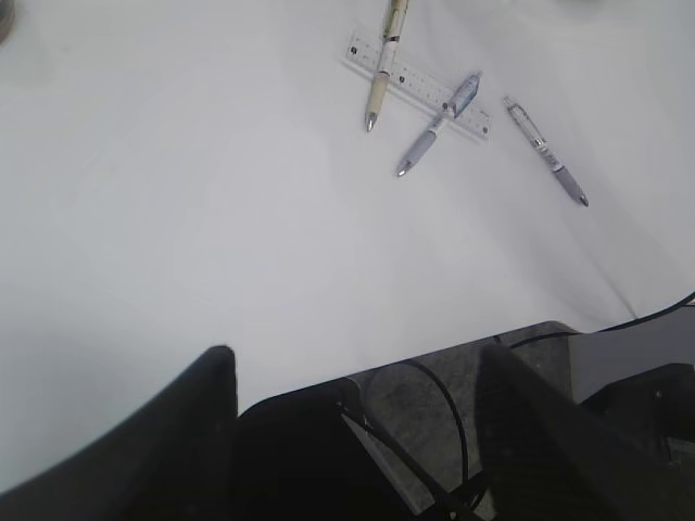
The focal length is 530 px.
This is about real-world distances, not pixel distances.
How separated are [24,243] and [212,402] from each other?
29.5 centimetres

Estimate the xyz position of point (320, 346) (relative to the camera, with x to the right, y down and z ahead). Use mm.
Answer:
(-22, 83, 427)

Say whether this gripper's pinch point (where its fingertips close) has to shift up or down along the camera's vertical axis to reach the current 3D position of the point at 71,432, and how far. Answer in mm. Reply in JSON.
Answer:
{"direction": "down", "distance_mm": 87}

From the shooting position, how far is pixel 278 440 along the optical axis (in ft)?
1.660

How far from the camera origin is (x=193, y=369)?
105 mm

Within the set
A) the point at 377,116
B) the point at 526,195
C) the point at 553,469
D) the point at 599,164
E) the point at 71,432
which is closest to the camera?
the point at 553,469

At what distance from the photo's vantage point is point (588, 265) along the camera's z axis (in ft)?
1.956

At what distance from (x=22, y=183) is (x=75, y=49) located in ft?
0.325

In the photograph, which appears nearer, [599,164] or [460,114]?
[460,114]

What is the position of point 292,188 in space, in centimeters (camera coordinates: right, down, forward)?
(-4.5, -4.4, 43.1)

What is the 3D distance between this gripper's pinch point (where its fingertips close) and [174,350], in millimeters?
283

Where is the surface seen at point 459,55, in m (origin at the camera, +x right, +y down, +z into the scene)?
(0.112, -0.187, 0.538)

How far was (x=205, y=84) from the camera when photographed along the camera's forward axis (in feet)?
1.329

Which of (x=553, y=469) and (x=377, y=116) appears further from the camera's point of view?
(x=377, y=116)

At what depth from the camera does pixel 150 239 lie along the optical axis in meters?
0.372

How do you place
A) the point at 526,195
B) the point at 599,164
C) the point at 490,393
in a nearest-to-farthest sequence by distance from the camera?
the point at 490,393, the point at 526,195, the point at 599,164

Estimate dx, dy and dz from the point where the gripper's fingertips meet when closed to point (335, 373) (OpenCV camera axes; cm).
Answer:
(-1.3, 7.4, 31.1)

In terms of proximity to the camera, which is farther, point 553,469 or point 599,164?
point 599,164

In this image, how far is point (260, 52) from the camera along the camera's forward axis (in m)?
0.430

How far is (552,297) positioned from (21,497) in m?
0.560

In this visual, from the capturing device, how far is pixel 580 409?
0.089 meters

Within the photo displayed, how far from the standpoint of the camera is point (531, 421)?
89mm

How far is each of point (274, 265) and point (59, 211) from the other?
15.0cm

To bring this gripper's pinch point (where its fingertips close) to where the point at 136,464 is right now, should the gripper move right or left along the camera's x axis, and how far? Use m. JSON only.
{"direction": "left", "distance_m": 0.031}

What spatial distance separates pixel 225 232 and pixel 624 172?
49.5 centimetres

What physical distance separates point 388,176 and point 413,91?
0.285 ft

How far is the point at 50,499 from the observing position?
6.5cm
